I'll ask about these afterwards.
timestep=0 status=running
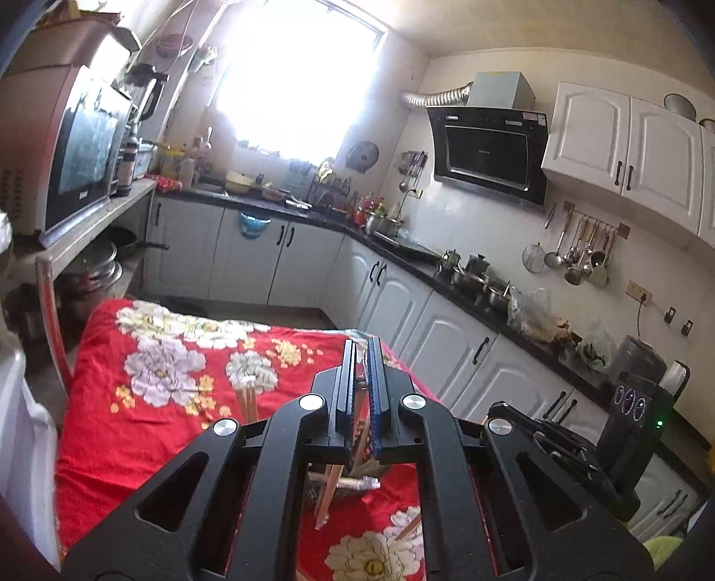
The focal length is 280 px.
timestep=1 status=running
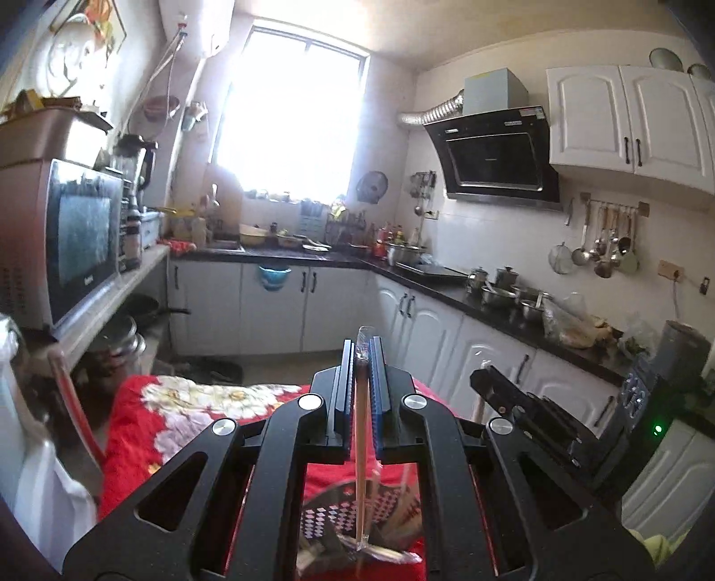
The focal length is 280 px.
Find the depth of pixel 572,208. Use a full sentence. The photo places pixel 572,208 at a depth of 1.10m.
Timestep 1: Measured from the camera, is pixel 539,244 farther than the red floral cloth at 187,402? Yep
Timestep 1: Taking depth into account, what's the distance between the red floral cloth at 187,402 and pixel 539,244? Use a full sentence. The red floral cloth at 187,402 and pixel 539,244 are 1.69m apart.
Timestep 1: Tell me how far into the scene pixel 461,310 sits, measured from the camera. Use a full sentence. Pixel 461,310 appears at a camera distance of 1.16m.
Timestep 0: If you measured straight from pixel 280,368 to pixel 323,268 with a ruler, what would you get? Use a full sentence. The real-world distance between pixel 280,368 and pixel 323,268 is approximately 1.36m.
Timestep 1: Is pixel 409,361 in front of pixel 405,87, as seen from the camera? Yep
